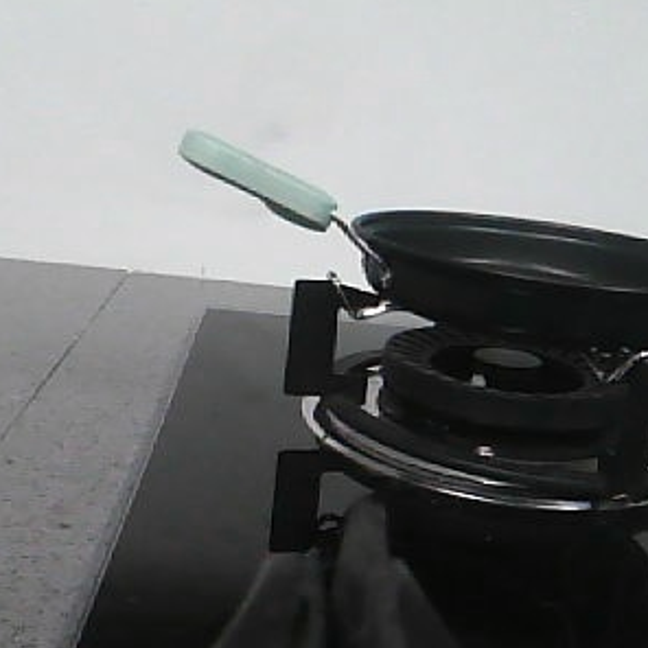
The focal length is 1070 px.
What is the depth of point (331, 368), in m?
0.454
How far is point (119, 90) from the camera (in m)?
0.689
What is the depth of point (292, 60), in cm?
68.5
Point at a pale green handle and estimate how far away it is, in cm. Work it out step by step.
Position in the image: (259, 176)
Edge pixels: (183, 143), (333, 220)
Size in pixels = √((333 − 183)² + (220 − 143)²) = 169 px
Actual size ≈ 6.0 cm
Depth = focal length × actual size / size in pixels = 1070 × 6.0 / 169 = 38.0 cm
